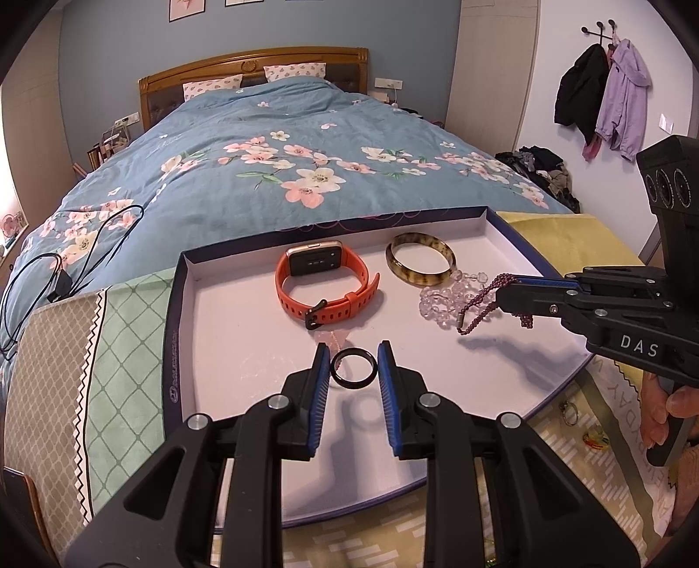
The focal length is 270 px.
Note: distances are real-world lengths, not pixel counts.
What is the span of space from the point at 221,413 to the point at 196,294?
0.101 metres

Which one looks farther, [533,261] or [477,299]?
[533,261]

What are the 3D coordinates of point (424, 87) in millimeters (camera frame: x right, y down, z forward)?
(652, -1747, 1899)

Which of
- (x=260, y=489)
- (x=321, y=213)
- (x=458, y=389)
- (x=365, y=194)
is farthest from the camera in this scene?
(x=365, y=194)

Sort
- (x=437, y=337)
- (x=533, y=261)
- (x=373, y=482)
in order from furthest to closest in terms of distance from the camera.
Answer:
1. (x=533, y=261)
2. (x=437, y=337)
3. (x=373, y=482)

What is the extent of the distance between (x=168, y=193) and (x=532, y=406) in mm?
586

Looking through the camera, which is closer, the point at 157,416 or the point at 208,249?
the point at 157,416

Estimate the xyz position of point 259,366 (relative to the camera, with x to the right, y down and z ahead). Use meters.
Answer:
(-0.056, 0.051, 0.151)

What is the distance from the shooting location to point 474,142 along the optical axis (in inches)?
75.64

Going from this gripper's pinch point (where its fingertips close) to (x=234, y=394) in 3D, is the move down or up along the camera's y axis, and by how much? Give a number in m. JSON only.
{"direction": "down", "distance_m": 0.031}

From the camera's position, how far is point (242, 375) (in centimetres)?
14.5

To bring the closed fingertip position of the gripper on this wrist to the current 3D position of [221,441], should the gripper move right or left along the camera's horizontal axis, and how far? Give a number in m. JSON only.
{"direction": "left", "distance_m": 0.039}

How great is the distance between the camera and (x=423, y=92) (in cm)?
193.6

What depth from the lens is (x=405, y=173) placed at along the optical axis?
23.04 inches

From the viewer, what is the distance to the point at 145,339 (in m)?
0.152

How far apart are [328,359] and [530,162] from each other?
171.1 centimetres

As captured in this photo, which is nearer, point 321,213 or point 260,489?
point 260,489

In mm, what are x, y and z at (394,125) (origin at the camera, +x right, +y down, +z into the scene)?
(177, -656, 985)

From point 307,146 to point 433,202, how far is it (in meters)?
0.422

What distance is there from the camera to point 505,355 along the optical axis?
0.542 feet

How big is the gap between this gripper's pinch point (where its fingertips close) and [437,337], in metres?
0.073

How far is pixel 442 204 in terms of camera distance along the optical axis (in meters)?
0.460

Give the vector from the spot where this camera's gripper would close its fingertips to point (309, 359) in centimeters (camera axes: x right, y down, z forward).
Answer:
(-2.6, 1.3, 2.7)

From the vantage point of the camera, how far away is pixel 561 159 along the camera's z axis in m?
1.152

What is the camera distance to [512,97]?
4.450 feet

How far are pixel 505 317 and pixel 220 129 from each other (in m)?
0.906

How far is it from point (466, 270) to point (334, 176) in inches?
14.25
